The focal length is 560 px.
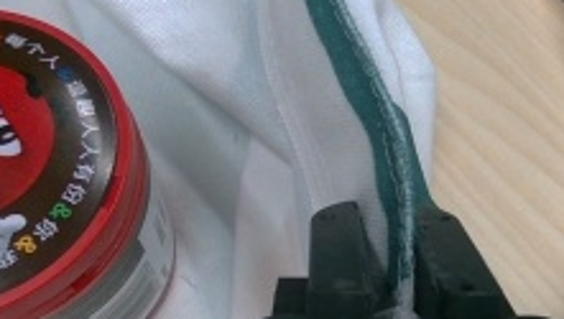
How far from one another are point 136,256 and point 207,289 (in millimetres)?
51

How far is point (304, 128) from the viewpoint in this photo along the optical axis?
13.3 cm

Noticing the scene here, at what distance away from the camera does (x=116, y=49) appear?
20.6cm

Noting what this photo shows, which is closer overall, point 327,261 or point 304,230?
point 327,261

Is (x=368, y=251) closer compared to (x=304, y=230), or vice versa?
(x=368, y=251)

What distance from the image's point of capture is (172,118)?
0.20 meters

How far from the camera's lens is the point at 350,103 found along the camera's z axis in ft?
0.38

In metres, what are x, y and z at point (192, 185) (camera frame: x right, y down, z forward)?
(-0.029, 0.009, 0.185)

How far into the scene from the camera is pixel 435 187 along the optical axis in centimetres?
19.3

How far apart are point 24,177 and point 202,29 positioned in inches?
3.16

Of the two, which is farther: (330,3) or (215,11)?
(215,11)

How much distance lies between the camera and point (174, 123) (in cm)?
19.5

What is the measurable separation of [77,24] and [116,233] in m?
0.13

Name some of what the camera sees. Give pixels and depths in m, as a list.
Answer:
- green-edged hem (391, 164): 0.101 m

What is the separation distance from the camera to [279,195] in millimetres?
171

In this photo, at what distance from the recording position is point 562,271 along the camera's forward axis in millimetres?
182

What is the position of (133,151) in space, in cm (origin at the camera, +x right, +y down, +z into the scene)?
(-2.9, -0.1, 11.2)

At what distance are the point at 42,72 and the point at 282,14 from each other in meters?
0.06
